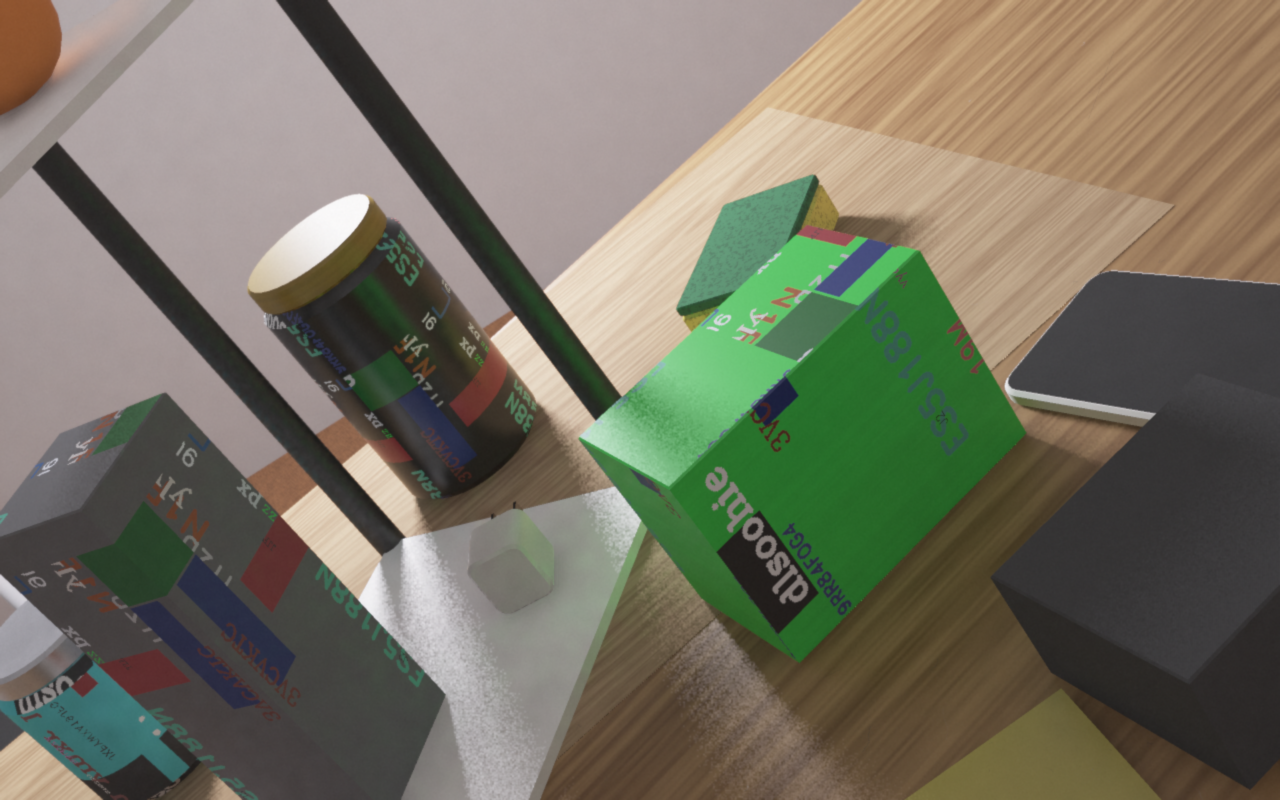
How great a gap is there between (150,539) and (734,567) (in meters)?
0.22

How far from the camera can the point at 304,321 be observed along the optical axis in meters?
0.80

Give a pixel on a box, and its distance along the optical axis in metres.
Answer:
[1171,579], 0.471 metres

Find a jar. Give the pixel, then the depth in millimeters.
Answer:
[393, 348], 812 millimeters

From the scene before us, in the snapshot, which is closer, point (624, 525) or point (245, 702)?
point (245, 702)

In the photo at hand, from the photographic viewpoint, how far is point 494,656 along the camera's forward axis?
0.72m

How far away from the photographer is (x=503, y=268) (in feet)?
2.25

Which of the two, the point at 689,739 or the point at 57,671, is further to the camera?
the point at 57,671

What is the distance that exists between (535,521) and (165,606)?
8.77 inches

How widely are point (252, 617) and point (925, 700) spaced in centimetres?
26.5

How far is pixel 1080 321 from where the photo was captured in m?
0.66

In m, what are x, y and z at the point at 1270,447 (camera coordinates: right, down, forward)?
(0.193, 0.015, 0.489)

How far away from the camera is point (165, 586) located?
60.3cm

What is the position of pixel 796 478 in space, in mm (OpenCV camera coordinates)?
(58, 29, 590)

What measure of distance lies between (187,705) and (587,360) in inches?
8.84

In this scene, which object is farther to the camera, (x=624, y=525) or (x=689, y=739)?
(x=624, y=525)

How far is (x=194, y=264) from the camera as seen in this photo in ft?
10.44

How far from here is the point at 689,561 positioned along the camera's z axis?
2.082 feet

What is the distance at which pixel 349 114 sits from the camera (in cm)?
308.0
